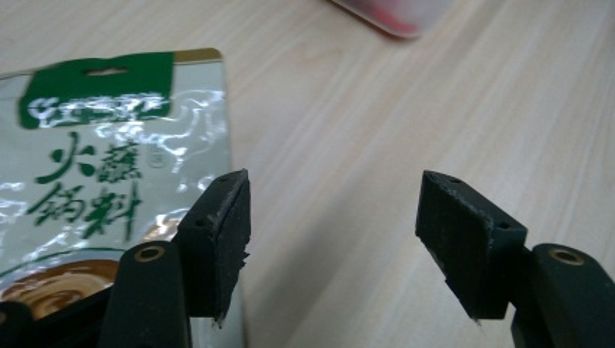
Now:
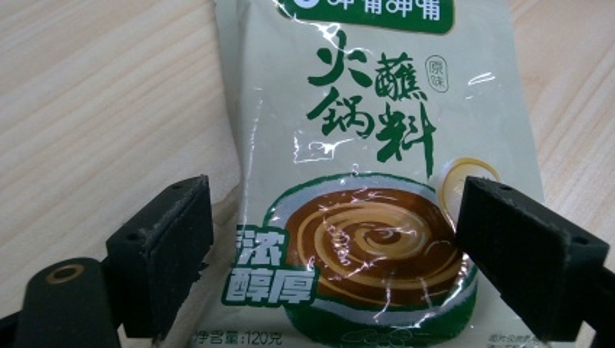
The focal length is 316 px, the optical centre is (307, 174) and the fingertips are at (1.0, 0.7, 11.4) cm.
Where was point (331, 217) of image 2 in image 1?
[26, 295]
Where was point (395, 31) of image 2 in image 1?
[126, 123]
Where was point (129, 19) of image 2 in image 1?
out of view
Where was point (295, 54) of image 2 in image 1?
[27, 160]
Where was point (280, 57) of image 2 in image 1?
[14, 164]
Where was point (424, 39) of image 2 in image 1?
[151, 125]
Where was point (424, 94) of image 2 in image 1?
[139, 173]
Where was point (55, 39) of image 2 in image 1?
out of view
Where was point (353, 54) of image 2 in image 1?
[83, 149]
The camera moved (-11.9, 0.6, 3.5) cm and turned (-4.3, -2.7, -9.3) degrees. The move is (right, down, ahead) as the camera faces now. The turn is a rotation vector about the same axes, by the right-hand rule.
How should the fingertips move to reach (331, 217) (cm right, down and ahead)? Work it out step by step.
Same point in image 1: (26, 295)
Lens distortion: small
With the camera's turn undone = (26, 295) rotated by (4.3, 2.7, 9.3) degrees = (44, 222)
Shift in x = 44 - 331 = -287 px
Pixels from centre = 44 - 307 = -263 px
Depth = (focal length · move right - pixels from centre · move ahead) / shift = (316 · (-11.9) - (-263) · 3.5) / (-287) = (-3760.4 - (-920.5)) / (-287) = -2839.9 / (-287) = 9.9 cm
Right of the camera = (x - centre x) · depth / focal length = (331 - 307) · 9.9 / 316 = 0.8 cm
Down from the camera = (y - centre y) · depth / focal length = (217 - 174) · 9.9 / 316 = 1.3 cm
Offset = (right, down, depth) - fingertips = (0.8, 1.3, 9.9) - (1.0, 0.7, 11.4) = (-0.2, 0.6, -1.5) cm
If I closed now, would that point be between the fingertips? yes
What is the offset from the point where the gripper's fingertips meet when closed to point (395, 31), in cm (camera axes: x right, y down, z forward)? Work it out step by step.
Same point in image 1: (126, 123)
Lens distortion: small
With the camera's turn undone = (126, 123) rotated by (4.3, 2.7, 9.3) degrees = (154, 73)
Shift in x = 154 - 395 = -241 px
Pixels from centre = 154 - 307 = -153 px
Depth = (focal length · move right - pixels from centre · move ahead) / shift = (316 · (-11.9) - (-153) · 3.5) / (-241) = (-3760.4 - (-535.5)) / (-241) = -3224.9 / (-241) = 13.4 cm
Right of the camera = (x - centre x) · depth / focal length = (395 - 307) · 13.4 / 316 = 3.7 cm
Down from the camera = (y - centre y) · depth / focal length = (31 - 174) · 13.4 / 316 = -6.1 cm
Offset = (right, down, depth) - fingertips = (3.7, -6.1, 13.4) - (1.0, 0.7, 11.4) = (2.7, -6.8, 2.0) cm
If I closed now, would that point be between the fingertips? no
